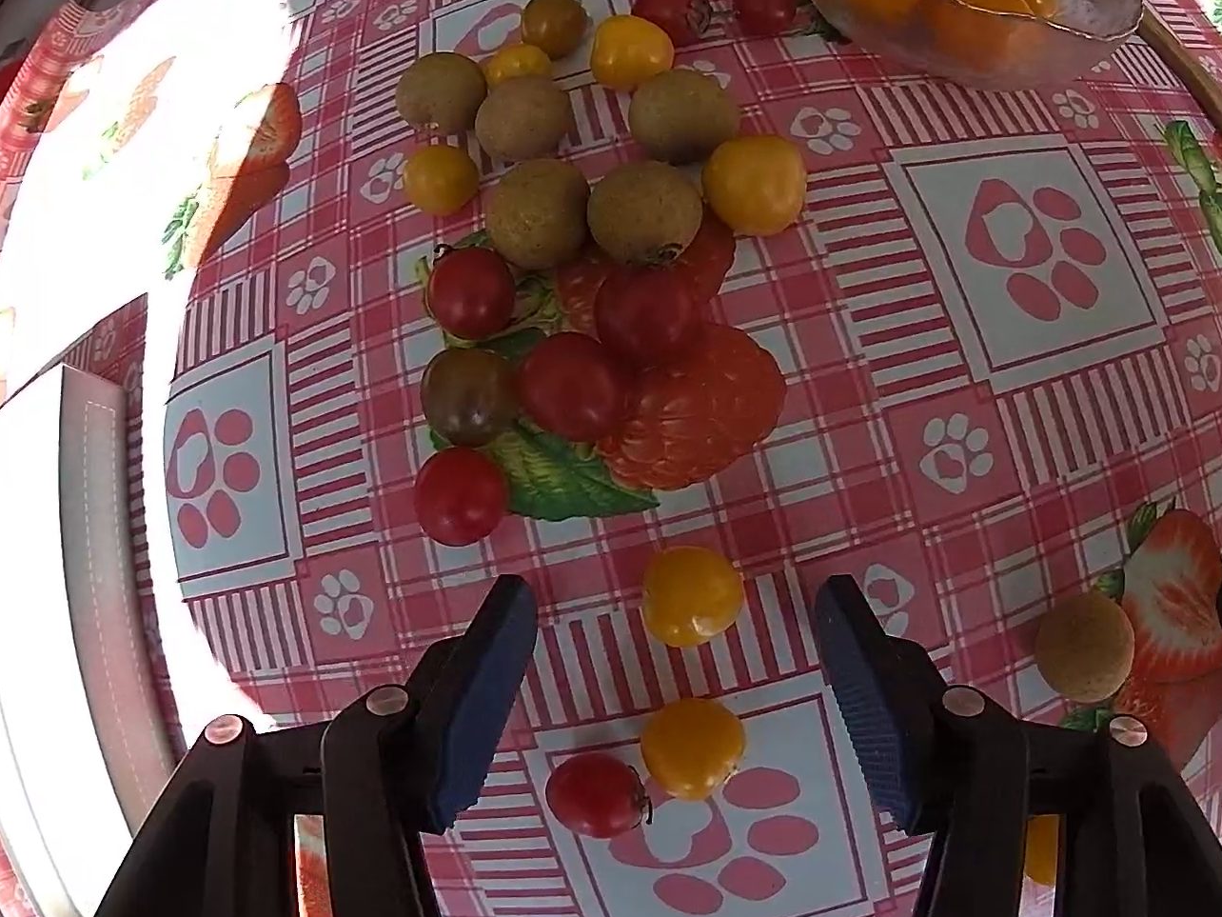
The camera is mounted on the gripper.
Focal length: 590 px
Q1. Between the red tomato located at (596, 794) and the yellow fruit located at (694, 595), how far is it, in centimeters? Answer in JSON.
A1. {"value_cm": 4.8}

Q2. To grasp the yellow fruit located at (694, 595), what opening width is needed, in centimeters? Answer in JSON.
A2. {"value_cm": 2.0}

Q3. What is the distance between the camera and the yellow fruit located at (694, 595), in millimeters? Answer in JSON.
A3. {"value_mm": 110}

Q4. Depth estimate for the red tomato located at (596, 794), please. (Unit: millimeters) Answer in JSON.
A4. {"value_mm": 104}

